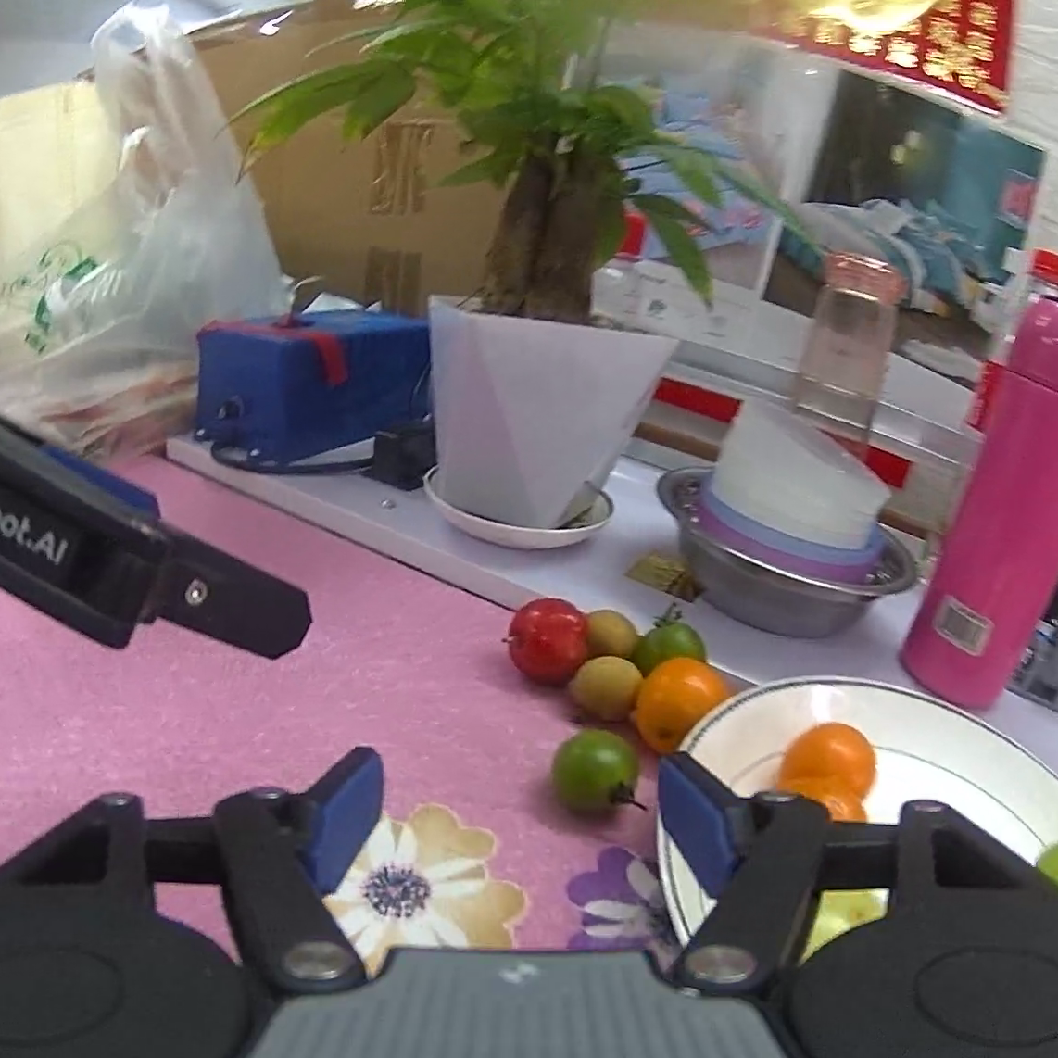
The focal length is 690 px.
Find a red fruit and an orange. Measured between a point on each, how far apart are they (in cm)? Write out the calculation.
Red fruit: pixel (547, 629), depth ≈ 27.8 cm
Orange: pixel (682, 692), depth ≈ 24.7 cm
Offset across the image ≈ 5.3 cm
Depth offset = 27.8 − 24.7 = 3.1 cm
Distance = √(offset across the image² + depth offset²) = √(5.3² + 3.1²) = 6.1 cm
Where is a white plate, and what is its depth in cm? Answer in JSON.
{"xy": [934, 750], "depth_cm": 25.1}
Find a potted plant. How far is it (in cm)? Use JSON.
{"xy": [537, 391], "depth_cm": 30.1}
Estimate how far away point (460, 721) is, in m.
0.26
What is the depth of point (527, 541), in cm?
34.4
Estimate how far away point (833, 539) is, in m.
0.30
